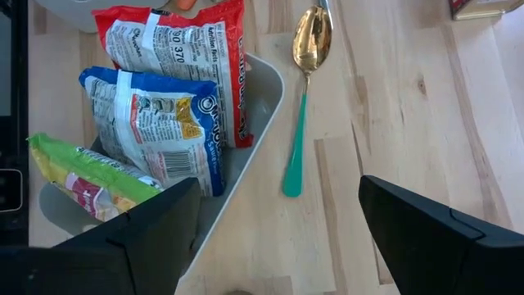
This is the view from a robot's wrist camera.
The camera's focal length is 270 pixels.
Are the gripper fingertips closer than 39 cm to the teal-handled spoon @ (302, 106)? Answer: yes
